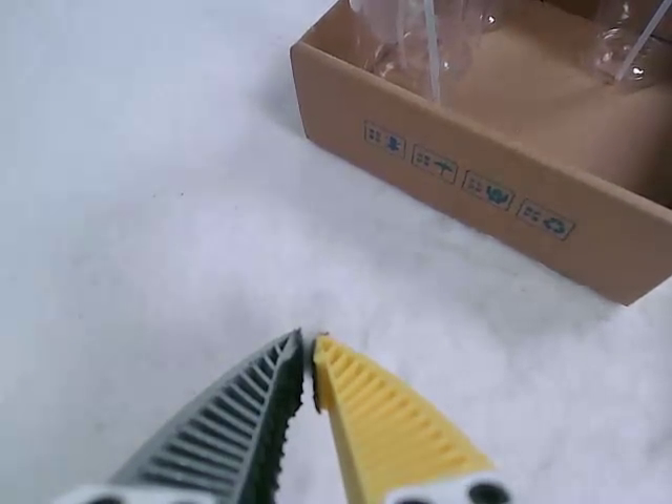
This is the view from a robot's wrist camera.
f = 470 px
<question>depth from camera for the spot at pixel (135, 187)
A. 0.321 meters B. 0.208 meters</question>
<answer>B. 0.208 meters</answer>
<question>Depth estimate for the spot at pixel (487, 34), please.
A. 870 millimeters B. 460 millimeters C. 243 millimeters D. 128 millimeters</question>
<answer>C. 243 millimeters</answer>
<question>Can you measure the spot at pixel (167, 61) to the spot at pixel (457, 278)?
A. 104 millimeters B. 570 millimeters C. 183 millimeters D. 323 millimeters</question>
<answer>C. 183 millimeters</answer>
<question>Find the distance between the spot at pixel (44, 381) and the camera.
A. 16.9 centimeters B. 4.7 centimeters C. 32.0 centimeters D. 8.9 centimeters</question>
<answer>A. 16.9 centimeters</answer>
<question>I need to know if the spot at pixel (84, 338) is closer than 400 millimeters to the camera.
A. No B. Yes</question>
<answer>B. Yes</answer>
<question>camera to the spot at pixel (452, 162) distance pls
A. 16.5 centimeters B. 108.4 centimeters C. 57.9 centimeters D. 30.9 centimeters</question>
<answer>A. 16.5 centimeters</answer>
